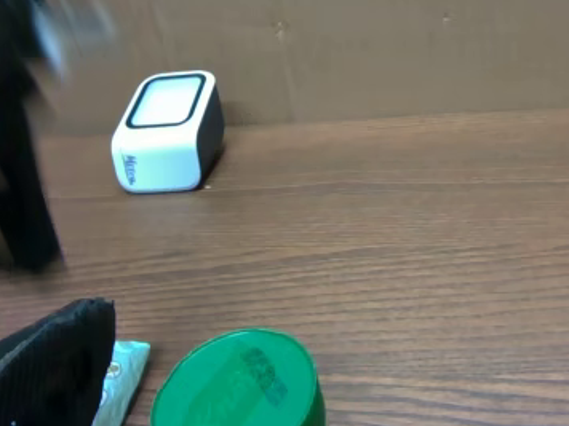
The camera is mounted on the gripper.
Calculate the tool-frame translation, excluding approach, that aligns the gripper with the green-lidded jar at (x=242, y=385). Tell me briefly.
You'd move 0.049 meters left and 0.105 meters down.
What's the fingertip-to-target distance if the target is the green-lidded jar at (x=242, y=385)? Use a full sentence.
The straight-line distance between the gripper tips and the green-lidded jar at (x=242, y=385) is 0.138 meters.
